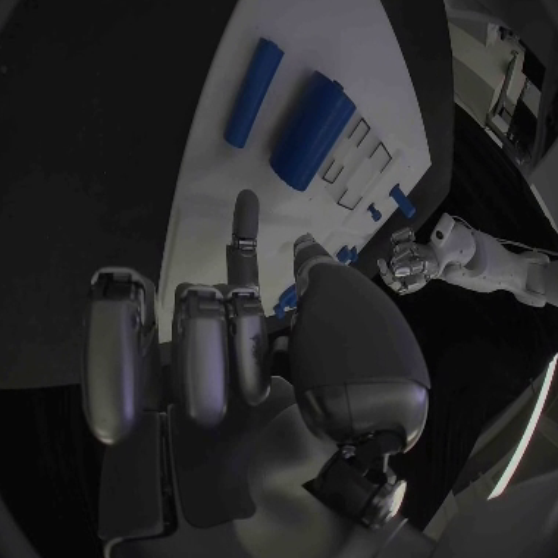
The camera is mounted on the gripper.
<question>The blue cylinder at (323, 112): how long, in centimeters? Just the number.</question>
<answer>6</answer>
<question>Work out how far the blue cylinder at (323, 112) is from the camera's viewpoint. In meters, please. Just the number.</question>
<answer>0.10</answer>
